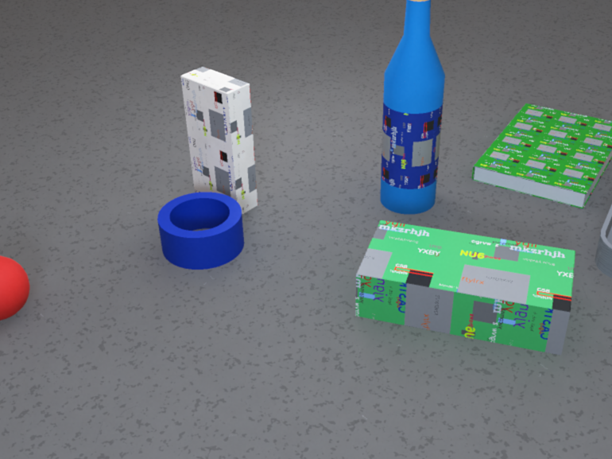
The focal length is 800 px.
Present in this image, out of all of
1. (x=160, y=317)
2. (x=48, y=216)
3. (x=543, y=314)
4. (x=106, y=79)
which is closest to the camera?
(x=543, y=314)

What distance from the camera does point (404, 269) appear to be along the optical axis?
88.0 cm

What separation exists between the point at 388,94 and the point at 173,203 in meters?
0.307

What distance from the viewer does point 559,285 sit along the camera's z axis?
33.43 inches

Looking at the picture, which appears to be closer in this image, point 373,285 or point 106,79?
point 373,285

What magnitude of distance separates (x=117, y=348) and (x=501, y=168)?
0.588m

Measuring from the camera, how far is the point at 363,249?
1017mm

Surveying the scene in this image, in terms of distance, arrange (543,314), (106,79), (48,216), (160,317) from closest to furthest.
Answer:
(543,314)
(160,317)
(48,216)
(106,79)

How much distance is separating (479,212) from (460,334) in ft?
0.836

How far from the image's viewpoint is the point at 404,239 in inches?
36.46

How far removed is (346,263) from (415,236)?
0.104 metres

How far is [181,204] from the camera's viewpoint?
1.030 m

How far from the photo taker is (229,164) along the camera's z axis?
1045mm

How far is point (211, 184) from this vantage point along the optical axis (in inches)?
43.13

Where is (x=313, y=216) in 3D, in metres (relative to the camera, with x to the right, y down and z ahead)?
(0.010, -0.017, 1.082)

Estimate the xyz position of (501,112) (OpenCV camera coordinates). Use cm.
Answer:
(32.5, -19.4, 132.8)

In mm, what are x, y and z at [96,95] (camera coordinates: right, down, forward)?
(-374, -240, 1426)

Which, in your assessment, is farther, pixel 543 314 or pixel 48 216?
pixel 48 216

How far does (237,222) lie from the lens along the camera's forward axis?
989mm

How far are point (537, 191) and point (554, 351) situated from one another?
1.053 ft

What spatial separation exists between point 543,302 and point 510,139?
1.417 ft

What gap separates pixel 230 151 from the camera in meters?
1.031

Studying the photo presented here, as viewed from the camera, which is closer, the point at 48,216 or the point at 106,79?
the point at 48,216
